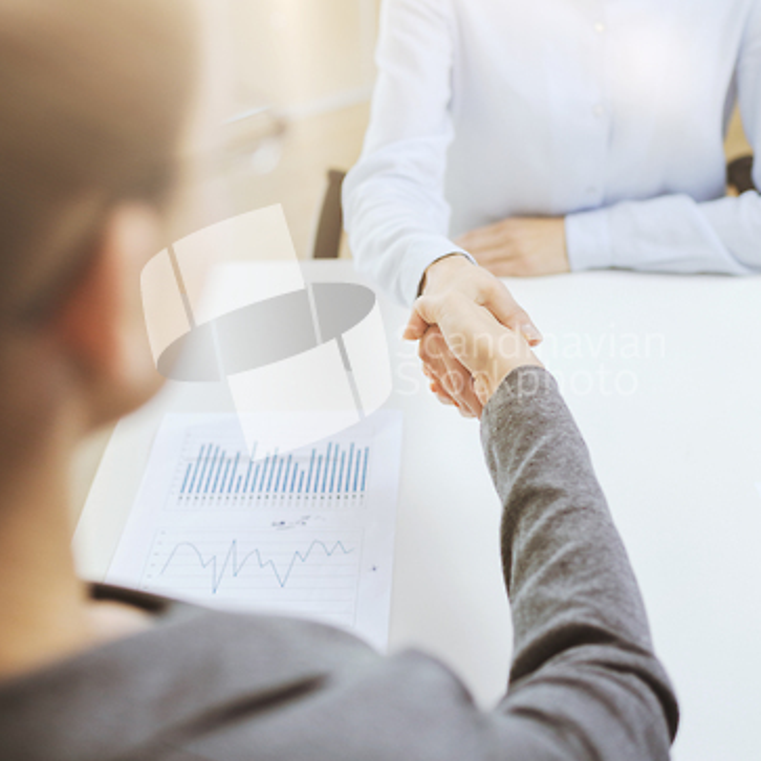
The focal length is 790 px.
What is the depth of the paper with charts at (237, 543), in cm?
53.0
